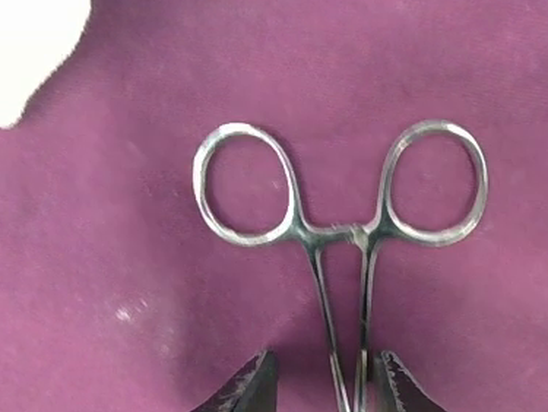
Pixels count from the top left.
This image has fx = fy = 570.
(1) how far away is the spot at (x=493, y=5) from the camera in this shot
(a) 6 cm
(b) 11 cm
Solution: b
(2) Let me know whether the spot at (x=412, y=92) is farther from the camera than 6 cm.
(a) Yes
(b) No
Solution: a
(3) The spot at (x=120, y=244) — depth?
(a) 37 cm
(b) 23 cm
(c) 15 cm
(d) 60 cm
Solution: c
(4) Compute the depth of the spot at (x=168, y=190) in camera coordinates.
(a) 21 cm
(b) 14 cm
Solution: b
